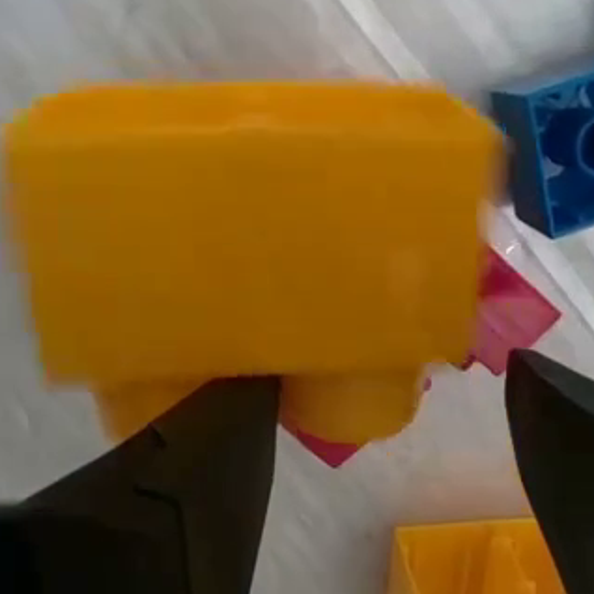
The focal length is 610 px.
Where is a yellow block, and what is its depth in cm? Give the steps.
Pixel: (245, 215)
Edges: (21, 259), (479, 244)
Span in pixels = sqrt((479 - 21)^2 + (259 - 244)^2) = 458 px
Actual span ≈ 6.4 cm
Distance = focal length * actual span / span in pixels = 610 * 6.4 / 458 = 8.5 cm
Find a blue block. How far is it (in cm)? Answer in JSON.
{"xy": [591, 124], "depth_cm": 12.6}
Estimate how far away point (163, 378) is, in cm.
9.3
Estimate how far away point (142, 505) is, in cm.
5.7
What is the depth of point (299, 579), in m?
0.184
